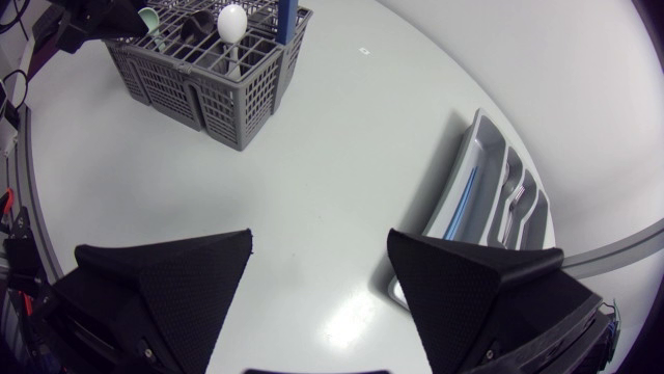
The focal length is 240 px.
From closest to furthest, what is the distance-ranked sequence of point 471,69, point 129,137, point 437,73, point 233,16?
point 233,16, point 129,137, point 437,73, point 471,69

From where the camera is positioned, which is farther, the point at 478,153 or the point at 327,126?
the point at 478,153

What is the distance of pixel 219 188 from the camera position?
0.804 feet

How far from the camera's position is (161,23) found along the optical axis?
0.547 ft

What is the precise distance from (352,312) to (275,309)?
0.09m

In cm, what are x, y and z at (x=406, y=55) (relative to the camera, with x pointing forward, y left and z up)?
(43.6, -17.9, 25.5)

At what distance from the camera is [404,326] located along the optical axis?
236 millimetres

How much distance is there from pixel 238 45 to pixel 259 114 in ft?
0.28

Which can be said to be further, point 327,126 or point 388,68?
point 388,68

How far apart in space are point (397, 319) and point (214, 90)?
31.4 cm

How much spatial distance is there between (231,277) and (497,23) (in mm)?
665

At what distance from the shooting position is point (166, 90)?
203 mm

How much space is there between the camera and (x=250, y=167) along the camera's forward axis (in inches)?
10.38

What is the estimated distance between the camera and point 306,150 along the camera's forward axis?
29.0 centimetres

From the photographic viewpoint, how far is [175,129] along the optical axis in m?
0.26

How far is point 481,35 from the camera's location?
1.348 ft

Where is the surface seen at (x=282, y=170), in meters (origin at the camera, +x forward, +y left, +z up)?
(0.273, 0.046, 0.005)

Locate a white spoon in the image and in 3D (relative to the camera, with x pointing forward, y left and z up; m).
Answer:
(230, 21), at (0.158, 0.078, 0.130)
